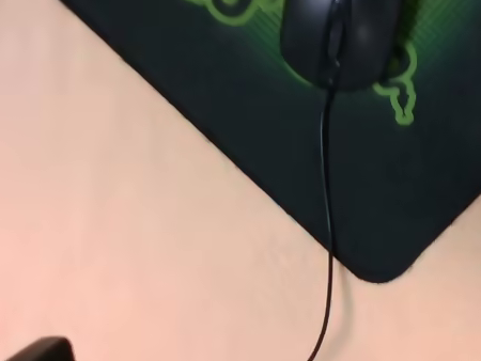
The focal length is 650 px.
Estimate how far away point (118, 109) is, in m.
0.364
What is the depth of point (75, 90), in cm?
36.4
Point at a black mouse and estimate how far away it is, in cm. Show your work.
Position in the image: (343, 1)
Edge pixels: (283, 13), (396, 27)
Size in pixels = √((396 − 283)² + (27 − 13)²) = 114 px
Real size ≈ 5.7 cm
Distance = focal length × real size / size in pixels = 650 × 5.7 / 114 = 32.5 cm
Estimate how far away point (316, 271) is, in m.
0.371
